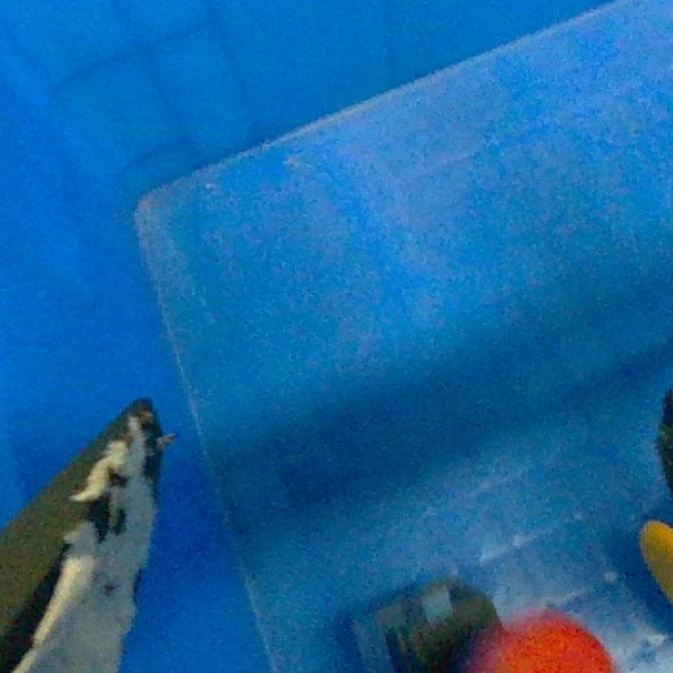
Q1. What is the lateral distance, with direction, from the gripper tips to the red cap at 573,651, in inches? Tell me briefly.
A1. From here, 1.7 in to the right.

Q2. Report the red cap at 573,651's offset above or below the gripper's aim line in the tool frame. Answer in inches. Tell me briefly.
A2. It's 3.7 in down in the gripper's frame.

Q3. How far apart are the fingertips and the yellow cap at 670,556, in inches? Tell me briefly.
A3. It measures 6.6 in.

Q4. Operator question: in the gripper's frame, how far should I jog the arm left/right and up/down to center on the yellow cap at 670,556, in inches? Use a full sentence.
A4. It's 3.5 in to the right and 4.8 in down in the gripper's frame.

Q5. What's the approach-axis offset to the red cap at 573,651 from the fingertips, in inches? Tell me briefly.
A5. About 1.0 in.

